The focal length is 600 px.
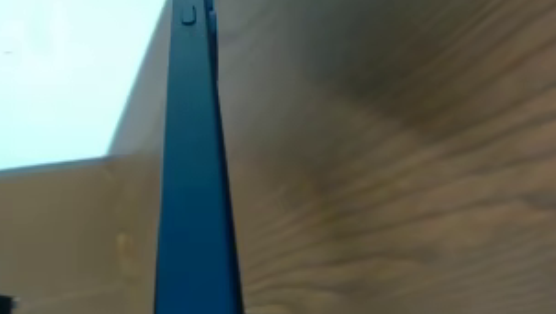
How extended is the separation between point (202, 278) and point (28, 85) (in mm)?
701

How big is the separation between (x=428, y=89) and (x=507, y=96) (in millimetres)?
46

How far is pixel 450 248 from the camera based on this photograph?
0.313 m

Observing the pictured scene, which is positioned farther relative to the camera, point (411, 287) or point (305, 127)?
point (305, 127)

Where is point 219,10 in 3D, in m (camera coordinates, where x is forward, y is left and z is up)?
(0.511, 0.051, 0.126)

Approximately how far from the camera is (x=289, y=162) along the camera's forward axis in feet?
1.451

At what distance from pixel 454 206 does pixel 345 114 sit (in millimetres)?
94

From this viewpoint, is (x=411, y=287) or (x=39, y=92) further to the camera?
(x=39, y=92)

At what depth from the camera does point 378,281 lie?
1.210ft

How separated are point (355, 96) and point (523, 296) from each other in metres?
0.142

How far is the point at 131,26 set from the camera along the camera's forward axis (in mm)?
654

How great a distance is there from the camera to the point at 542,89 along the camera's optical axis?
10.09 inches

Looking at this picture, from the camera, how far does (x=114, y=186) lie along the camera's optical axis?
0.940 m

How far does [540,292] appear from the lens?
27.1cm

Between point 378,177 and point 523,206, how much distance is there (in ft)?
0.313

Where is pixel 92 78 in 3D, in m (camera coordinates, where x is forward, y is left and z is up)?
(0.729, 0.235, 0.100)

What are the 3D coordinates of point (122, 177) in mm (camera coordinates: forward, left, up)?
(880, 237, -31)

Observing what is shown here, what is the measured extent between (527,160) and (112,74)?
0.571 meters

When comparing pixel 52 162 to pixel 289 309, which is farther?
pixel 52 162

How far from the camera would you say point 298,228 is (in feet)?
1.459

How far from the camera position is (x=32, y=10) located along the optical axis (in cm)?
57.6

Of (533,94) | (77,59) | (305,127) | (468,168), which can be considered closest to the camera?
(533,94)

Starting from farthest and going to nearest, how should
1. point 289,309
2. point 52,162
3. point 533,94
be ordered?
point 52,162 → point 289,309 → point 533,94
